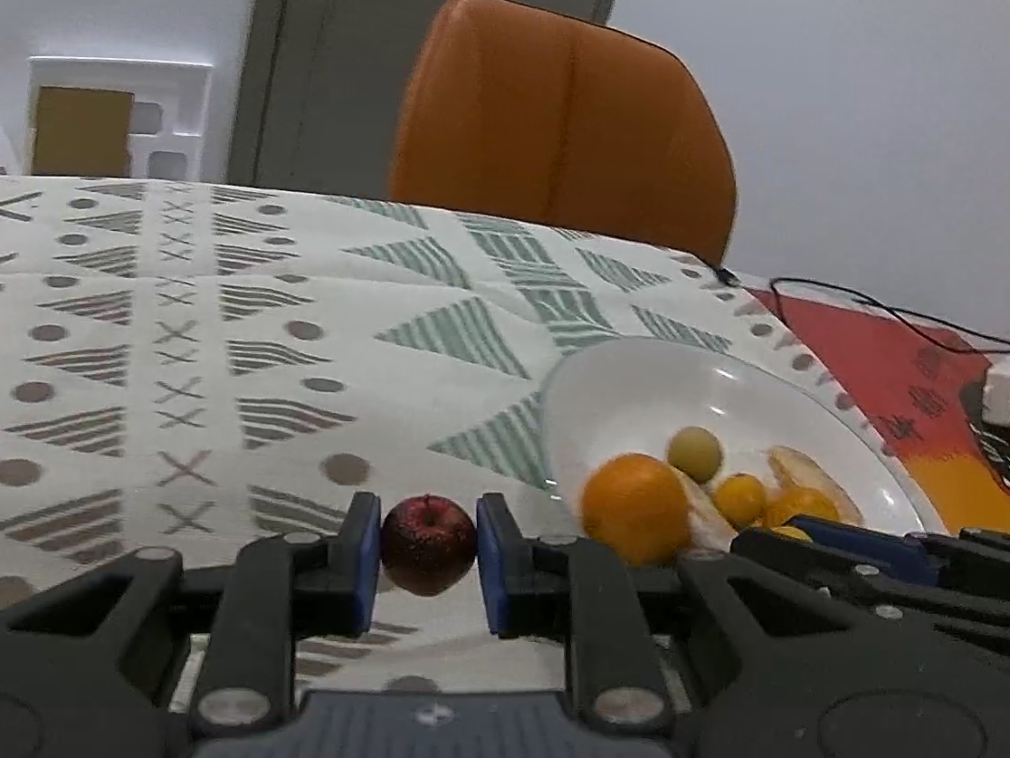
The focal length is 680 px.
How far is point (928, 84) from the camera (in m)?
0.759
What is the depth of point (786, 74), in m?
1.051
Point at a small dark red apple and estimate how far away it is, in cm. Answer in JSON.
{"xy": [426, 539], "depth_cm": 12.8}
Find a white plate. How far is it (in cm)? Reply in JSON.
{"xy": [617, 396], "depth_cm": 30.6}
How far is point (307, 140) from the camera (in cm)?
162.0
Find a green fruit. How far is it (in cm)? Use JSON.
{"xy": [692, 449], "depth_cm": 29.0}
